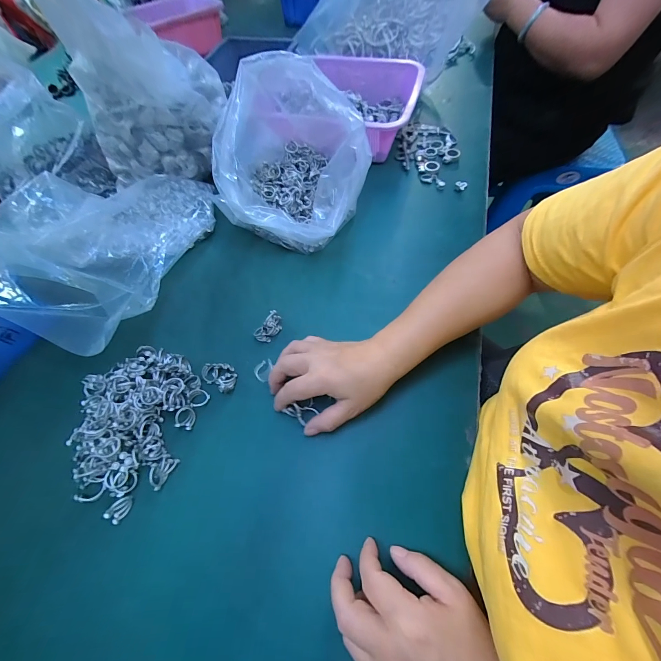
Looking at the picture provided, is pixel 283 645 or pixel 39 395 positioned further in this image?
pixel 39 395

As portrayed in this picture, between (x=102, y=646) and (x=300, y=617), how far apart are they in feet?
0.542

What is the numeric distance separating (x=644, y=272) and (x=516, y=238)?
0.119 meters

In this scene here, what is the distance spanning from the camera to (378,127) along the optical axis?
1.494 ft

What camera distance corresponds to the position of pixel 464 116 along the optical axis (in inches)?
22.54

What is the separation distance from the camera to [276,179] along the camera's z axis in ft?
1.530

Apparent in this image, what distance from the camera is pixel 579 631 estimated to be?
0.433ft

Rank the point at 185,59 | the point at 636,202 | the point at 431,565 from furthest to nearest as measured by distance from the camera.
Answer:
the point at 185,59
the point at 431,565
the point at 636,202

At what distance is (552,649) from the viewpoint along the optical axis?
0.446ft

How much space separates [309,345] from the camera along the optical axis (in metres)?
0.338

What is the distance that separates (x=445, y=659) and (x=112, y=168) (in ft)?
2.304

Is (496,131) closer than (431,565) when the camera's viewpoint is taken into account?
No

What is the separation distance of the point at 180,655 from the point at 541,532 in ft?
0.968

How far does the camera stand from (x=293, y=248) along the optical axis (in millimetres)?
450

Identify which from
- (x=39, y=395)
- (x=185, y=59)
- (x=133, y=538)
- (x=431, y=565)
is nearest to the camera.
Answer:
(x=431, y=565)

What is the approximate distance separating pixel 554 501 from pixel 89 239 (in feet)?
1.710

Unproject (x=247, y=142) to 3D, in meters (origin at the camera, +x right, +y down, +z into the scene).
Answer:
(-0.132, -0.298, 0.477)

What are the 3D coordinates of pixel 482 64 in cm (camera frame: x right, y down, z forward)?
(33.1, -57.9, 65.6)

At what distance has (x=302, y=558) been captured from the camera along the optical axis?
0.907 feet

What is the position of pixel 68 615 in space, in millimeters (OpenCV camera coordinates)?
(-225, 244, 258)

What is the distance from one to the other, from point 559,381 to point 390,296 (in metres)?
0.232

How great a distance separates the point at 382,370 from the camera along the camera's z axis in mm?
302

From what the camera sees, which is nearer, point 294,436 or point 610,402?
point 610,402
